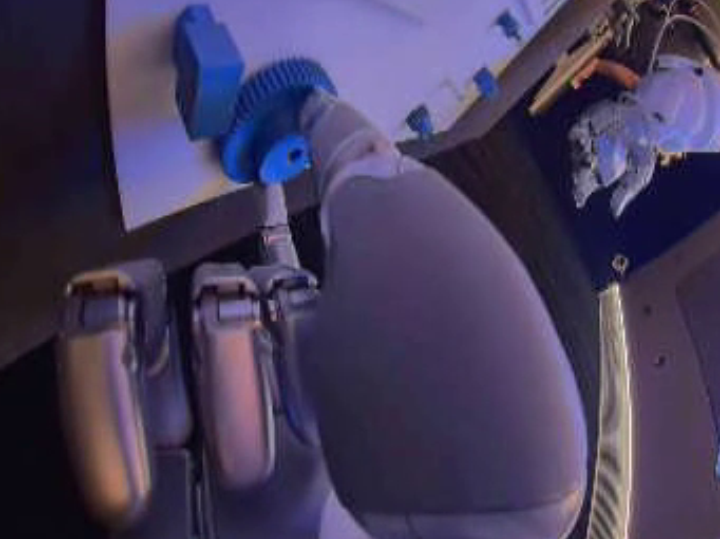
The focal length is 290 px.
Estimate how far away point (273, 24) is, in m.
0.089
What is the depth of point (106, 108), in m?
0.074
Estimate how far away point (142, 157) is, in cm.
9.5
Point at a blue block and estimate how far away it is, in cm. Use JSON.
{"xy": [207, 62], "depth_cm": 5.8}
